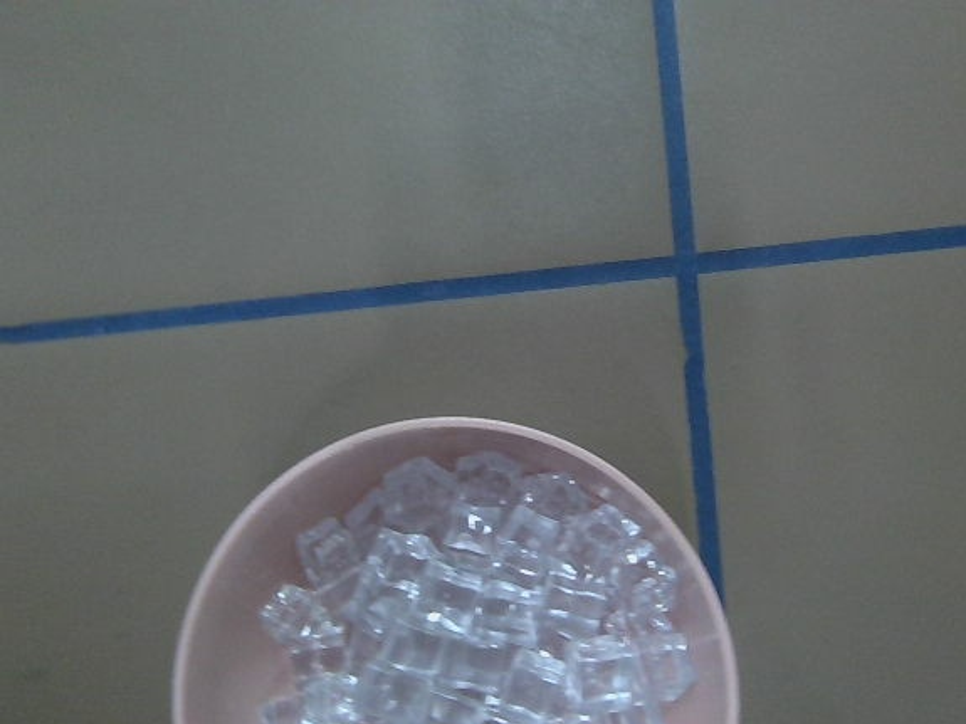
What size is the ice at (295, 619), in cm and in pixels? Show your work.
Physical size ≈ 2.8 cm
Opposite edges: (274, 597), (320, 644)
Size in pixels = sqrt((320 - 274)^2 + (644 - 597)^2) = 66 px
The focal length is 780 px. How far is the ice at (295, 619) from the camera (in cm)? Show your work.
Distance = focal length * physical size / size in pixels = 780 * 2.8 / 66 = 33.1 cm
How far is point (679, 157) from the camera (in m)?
0.370
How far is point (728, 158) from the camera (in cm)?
36.8
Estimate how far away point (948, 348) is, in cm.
35.9
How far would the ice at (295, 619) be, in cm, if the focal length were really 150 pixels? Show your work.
Distance = focal length * physical size / size in pixels = 150 * 2.8 / 66 = 6.4 cm
